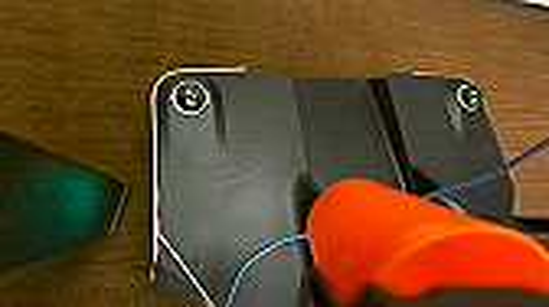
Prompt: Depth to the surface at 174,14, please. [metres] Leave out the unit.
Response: 0.703

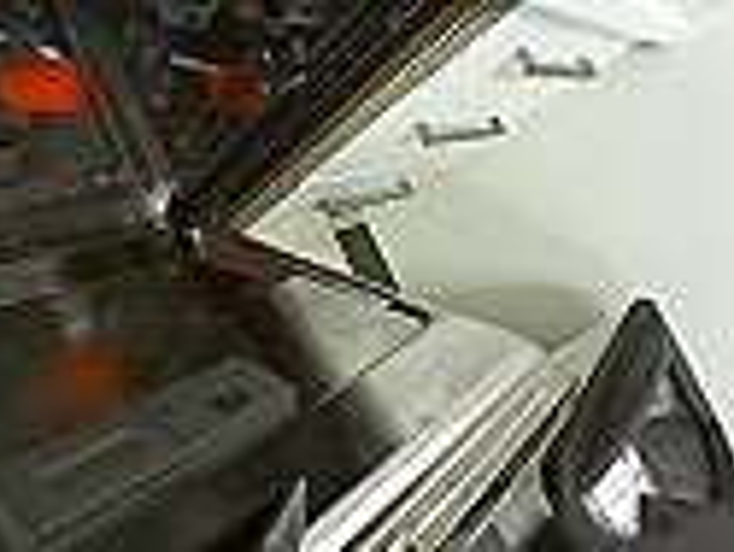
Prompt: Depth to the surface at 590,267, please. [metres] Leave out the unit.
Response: 1.014

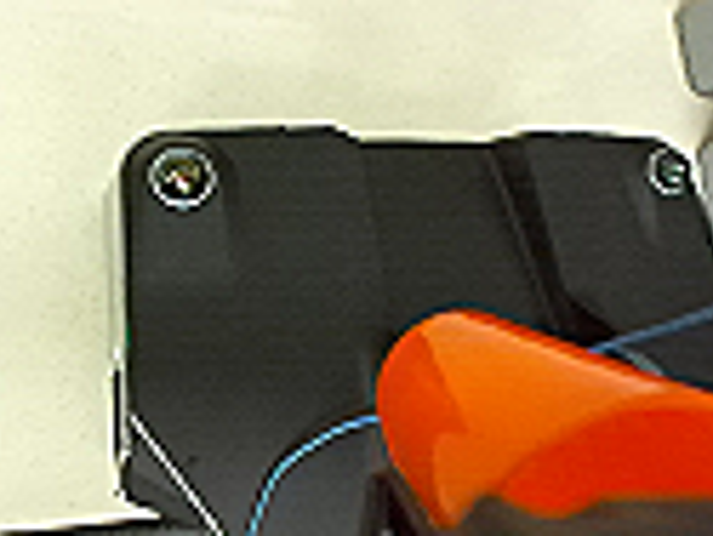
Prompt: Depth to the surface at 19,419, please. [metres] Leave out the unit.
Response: 0.619

